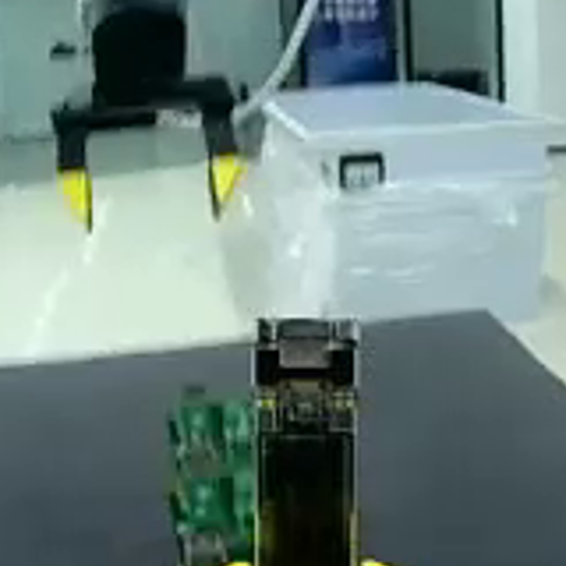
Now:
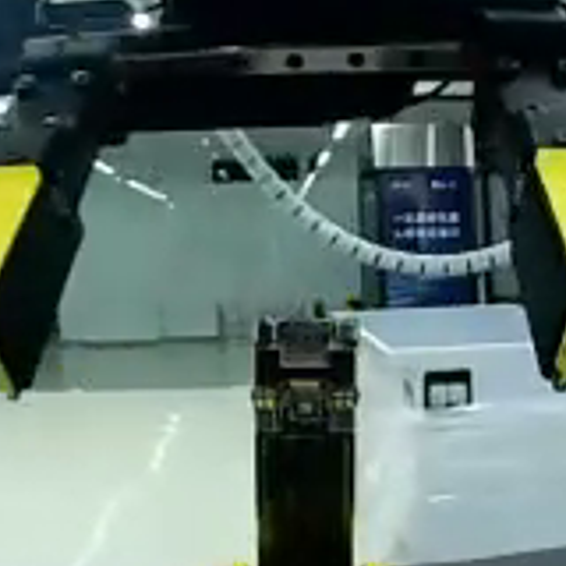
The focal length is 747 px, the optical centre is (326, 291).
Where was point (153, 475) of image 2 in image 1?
[88, 265]
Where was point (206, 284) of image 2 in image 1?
hidden
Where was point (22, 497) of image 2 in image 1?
out of view
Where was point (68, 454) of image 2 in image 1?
[8, 249]
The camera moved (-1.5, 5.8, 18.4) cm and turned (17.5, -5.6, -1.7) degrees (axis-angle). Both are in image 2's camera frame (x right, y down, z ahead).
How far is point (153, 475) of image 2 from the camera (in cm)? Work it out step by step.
In image 1: (88, 265)
Lens distortion: too large to triangulate
Estimated depth: about 344.0 cm
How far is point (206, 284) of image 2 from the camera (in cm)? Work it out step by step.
In image 1: hidden, so can't triangulate
Estimated depth: about 539.3 cm
